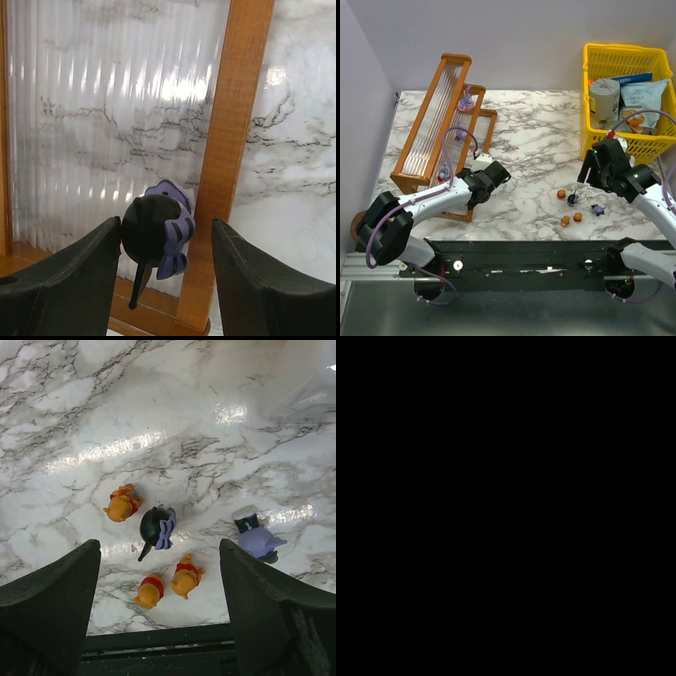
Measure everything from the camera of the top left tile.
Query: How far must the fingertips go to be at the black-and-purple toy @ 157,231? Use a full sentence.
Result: The straight-line distance between the gripper tips and the black-and-purple toy @ 157,231 is 0.013 m.
